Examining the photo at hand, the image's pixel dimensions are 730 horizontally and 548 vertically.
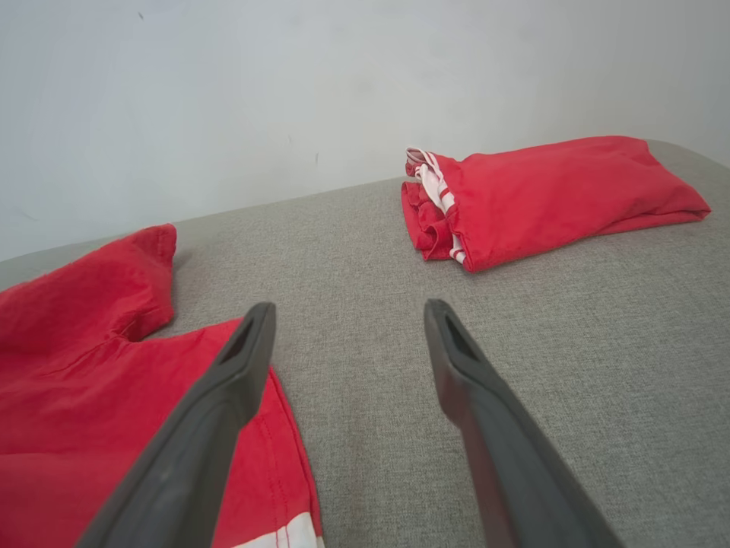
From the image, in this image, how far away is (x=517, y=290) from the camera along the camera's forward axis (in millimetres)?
240

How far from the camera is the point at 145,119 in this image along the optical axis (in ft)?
1.81

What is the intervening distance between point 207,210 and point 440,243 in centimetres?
49.1

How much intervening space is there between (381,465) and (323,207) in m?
0.28

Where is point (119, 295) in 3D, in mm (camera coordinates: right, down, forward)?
(-183, 16, 274)

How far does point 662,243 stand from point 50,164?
0.81m

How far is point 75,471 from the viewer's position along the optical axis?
7.21 inches

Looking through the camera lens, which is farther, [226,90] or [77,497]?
[226,90]

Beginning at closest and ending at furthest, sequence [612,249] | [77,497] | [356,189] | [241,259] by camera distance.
[77,497] < [612,249] < [241,259] < [356,189]

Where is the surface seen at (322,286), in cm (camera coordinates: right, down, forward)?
(-3.1, 1.0, 28.0)

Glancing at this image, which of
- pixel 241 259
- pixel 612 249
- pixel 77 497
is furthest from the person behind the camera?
pixel 241 259

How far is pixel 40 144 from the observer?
1.896 feet

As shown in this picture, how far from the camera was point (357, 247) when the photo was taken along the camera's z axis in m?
0.31

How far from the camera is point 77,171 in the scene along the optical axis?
1.973 feet

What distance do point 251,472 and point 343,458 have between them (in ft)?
0.15

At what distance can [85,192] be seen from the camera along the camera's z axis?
0.62 meters

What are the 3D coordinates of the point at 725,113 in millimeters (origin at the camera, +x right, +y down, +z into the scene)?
(510, -227, 508)

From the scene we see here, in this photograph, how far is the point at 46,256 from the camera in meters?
0.47

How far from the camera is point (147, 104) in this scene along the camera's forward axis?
0.54m

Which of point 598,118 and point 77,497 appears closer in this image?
point 77,497

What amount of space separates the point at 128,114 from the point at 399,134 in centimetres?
40.6

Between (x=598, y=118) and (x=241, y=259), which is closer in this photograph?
(x=241, y=259)

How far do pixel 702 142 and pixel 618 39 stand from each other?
8.32 inches
